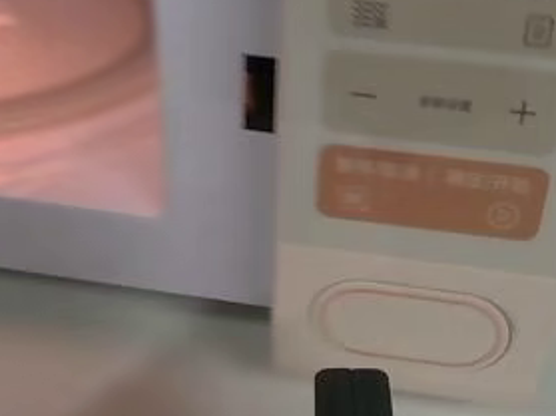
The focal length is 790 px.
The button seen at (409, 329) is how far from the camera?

9.0 in from the camera.

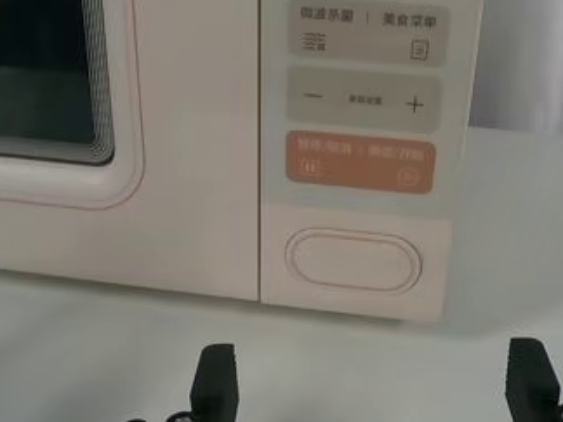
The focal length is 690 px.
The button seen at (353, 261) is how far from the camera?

11.4 in from the camera.

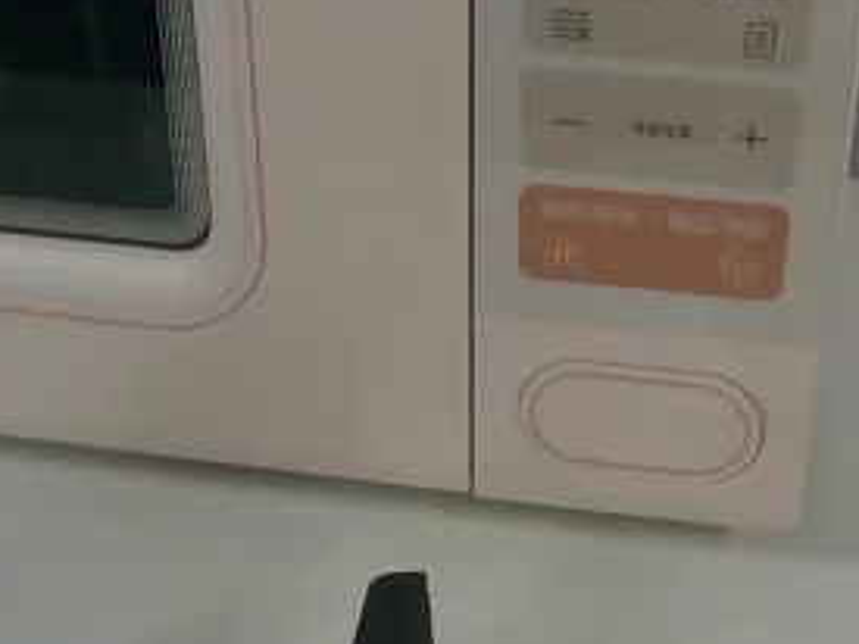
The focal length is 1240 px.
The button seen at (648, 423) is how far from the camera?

11.4 in from the camera.

